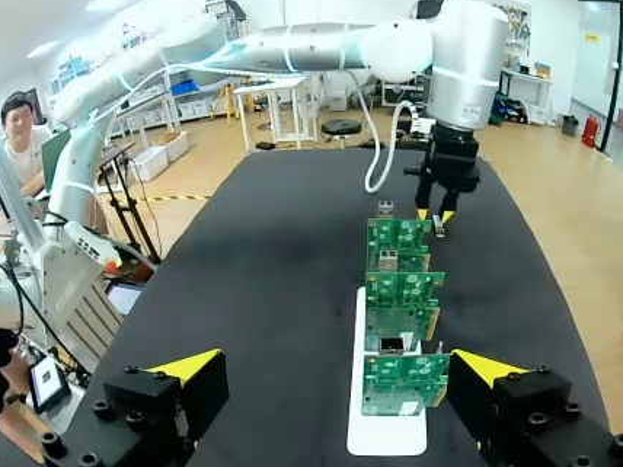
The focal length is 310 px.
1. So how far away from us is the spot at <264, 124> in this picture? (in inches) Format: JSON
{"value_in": 136.0}
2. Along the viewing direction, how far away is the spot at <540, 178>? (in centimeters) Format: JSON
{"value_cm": 204.4}
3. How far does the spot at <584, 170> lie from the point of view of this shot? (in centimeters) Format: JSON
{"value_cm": 212.8}
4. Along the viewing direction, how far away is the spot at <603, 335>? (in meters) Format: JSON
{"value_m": 0.897}
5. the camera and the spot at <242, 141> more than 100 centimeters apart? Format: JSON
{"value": true}
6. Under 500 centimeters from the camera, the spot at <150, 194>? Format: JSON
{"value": true}
